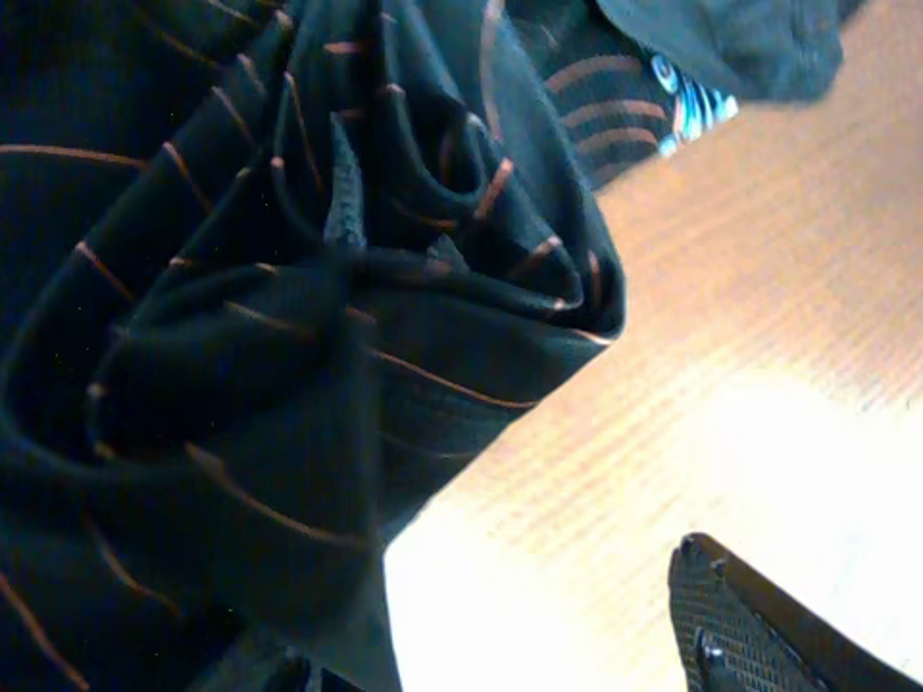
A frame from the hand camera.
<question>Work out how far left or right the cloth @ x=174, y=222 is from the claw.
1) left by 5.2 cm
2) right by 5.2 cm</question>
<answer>1) left by 5.2 cm</answer>
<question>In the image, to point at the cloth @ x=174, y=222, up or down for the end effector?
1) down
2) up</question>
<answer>2) up</answer>
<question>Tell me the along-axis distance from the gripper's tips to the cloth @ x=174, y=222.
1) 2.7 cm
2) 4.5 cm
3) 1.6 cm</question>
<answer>1) 2.7 cm</answer>
